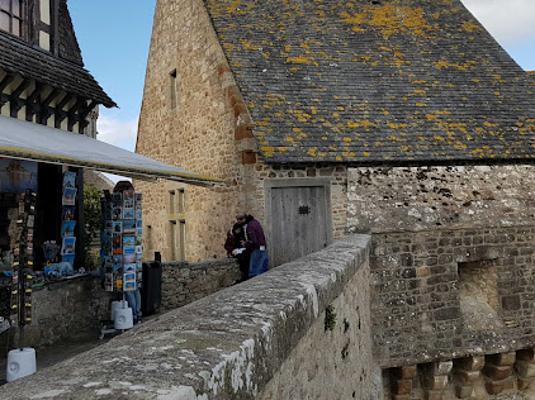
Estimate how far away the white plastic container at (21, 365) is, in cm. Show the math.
Opposite edges: (16, 348), (15, 380)
Real size ≈ 29.5 cm
Size in the image = √((16 − 15)² + (380 − 348)²) = 32 px
Focal length ≈ 570 px
Distance = focal length × real size ÷ size in the image = 570 × 29.5 ÷ 32 = 525.5 cm
